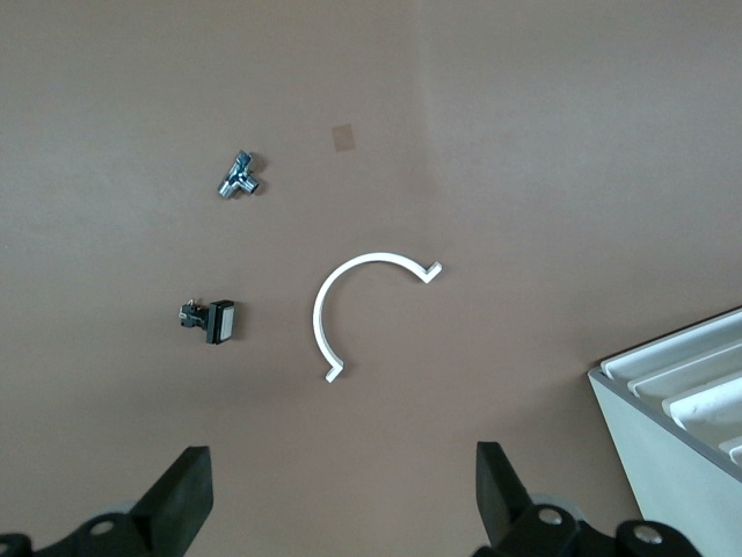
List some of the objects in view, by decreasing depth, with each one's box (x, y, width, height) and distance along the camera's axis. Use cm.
- white curved plastic part: [313, 252, 129, 131], 53.8 cm
- white tray box: [589, 310, 153, 247], 42.0 cm

